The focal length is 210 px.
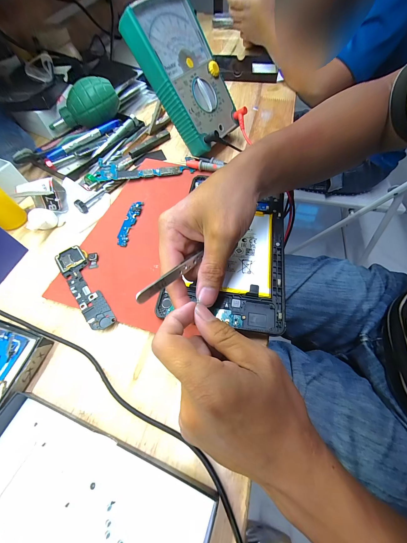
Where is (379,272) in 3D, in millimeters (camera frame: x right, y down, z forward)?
(323, 2, 380)

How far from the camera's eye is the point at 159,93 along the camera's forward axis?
0.970 feet

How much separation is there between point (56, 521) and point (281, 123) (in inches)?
22.68

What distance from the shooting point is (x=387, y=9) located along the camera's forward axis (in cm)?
36.8

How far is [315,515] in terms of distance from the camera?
11.6 centimetres

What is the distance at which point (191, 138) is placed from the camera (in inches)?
12.44

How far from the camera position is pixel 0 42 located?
40.0 cm

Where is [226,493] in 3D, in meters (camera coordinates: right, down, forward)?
(0.017, 0.158, 0.148)

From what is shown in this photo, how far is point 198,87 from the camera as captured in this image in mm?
307

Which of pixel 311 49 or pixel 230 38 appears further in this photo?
pixel 230 38

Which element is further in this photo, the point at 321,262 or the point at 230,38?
the point at 230,38

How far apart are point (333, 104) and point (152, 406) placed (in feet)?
1.221

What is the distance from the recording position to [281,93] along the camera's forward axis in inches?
18.08

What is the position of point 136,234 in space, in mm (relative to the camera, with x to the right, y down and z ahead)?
(-81, -45, 266)

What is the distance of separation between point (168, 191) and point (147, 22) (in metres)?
0.190

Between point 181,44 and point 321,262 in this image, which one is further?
point 321,262

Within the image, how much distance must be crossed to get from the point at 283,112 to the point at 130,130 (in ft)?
0.982

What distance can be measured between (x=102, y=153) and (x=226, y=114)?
206 millimetres

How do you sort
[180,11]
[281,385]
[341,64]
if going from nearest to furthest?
[281,385] → [180,11] → [341,64]

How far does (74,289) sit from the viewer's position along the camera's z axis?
0.748 ft

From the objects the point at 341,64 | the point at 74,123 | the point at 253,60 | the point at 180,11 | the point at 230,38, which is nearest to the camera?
the point at 180,11

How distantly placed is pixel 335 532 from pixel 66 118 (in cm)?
56.2

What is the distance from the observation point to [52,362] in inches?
7.90
